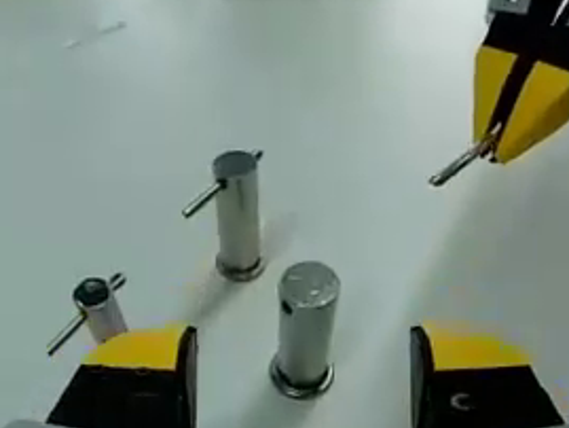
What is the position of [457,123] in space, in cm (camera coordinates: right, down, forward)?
(14.5, -7.2, 35.0)

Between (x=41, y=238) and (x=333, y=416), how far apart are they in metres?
0.184

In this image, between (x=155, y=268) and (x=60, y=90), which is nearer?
(x=155, y=268)

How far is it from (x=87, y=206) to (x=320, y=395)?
17.6 centimetres

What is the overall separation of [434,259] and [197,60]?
1.025 ft

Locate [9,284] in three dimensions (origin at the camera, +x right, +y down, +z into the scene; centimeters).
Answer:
(-14.7, 4.4, 20.8)

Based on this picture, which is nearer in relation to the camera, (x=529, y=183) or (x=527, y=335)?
(x=527, y=335)

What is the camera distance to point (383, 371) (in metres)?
0.187

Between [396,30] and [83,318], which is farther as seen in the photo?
[396,30]

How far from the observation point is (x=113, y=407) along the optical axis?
0.248 ft

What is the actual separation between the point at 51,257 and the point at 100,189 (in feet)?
0.204

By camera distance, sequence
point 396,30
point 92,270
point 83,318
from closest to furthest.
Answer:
point 83,318 → point 92,270 → point 396,30

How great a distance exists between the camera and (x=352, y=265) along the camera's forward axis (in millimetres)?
235

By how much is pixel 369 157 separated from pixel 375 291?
11.8 centimetres

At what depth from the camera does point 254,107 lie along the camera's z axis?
1.170ft

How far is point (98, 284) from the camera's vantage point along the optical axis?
0.456ft

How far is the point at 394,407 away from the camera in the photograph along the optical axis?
0.571 feet

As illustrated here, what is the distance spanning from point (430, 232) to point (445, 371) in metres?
0.174

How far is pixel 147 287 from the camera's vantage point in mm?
219

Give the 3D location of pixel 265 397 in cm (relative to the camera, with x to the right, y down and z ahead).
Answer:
(-0.8, 7.8, 17.8)

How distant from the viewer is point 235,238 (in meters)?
0.208

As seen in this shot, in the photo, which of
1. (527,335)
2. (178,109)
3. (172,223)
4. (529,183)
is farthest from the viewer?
(178,109)

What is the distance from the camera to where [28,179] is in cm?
27.4
